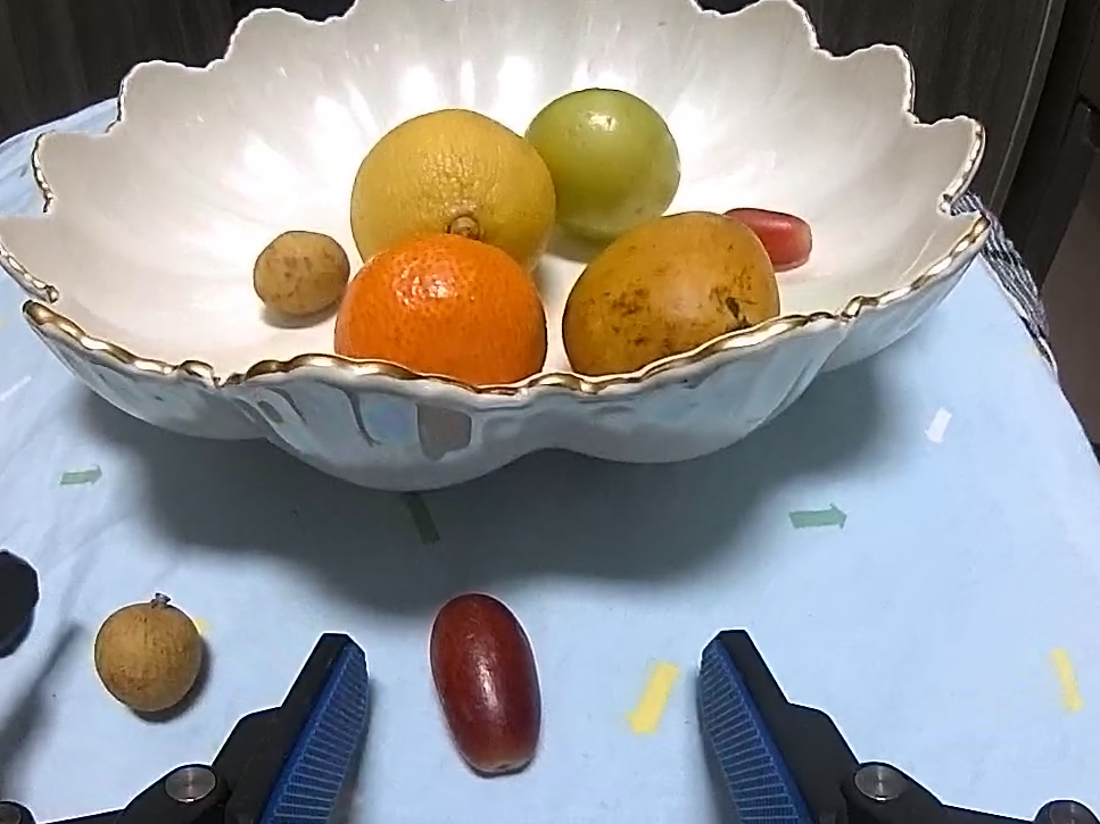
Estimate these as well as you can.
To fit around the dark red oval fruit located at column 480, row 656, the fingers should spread 0.018 m.
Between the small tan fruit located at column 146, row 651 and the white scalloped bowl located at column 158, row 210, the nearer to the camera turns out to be the small tan fruit.
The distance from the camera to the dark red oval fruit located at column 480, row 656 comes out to 0.118 m.
